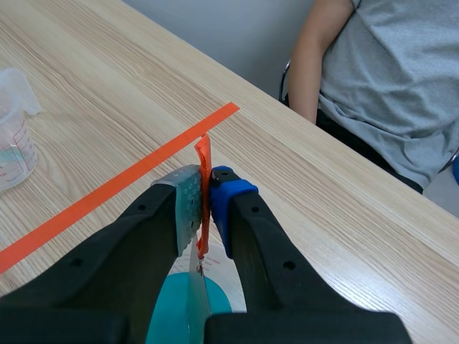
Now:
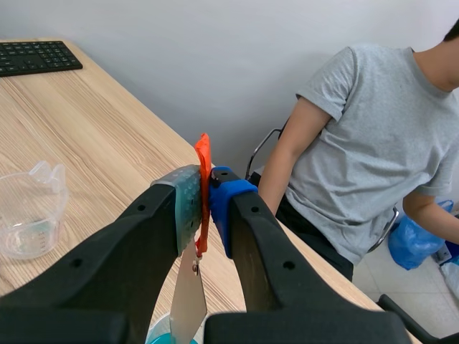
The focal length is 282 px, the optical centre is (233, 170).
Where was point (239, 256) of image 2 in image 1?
on the gripper
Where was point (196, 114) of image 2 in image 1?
[211, 31]
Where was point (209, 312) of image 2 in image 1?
hidden
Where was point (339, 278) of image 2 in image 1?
[414, 196]
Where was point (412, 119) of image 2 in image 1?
out of view
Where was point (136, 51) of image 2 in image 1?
out of view
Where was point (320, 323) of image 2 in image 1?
on the gripper
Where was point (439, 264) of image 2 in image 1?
out of view
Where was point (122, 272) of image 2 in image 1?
on the gripper
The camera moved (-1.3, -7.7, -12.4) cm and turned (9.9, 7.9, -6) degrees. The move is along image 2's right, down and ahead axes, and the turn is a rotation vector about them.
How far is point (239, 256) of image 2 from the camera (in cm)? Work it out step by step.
In image 1: it moves with the camera, so can't triangulate
Estimated depth ≈ 9.5 cm
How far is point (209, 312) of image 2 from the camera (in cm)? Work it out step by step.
In image 1: hidden, so can't triangulate
Estimated depth ≈ 40.7 cm
